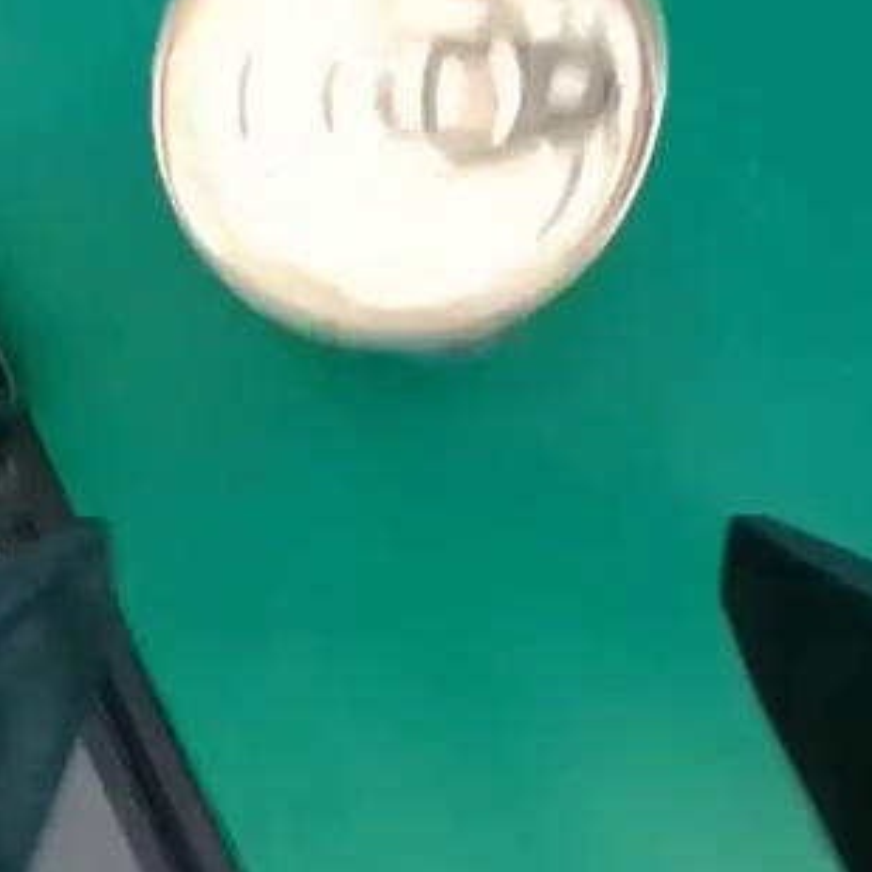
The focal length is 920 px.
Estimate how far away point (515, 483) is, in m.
0.199
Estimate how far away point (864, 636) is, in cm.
8.3
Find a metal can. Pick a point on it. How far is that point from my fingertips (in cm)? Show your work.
Where the fingertips would meet: at (443, 572), depth ≈ 10.9 cm
Metal can: at (407, 117), depth ≈ 16.2 cm
Forward = object depth − fingertip depth = 16.2 − 10.9 = 5.3 cm
Right of the fingertips ≈ -0.1 cm
Down from the fingertips ≈ -7.1 cm
Straight-line distance = √(forward² + right² + down²) = √(5.3² + (-0.1)² + (-7.1)²) = 8.9 cm
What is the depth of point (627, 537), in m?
0.195
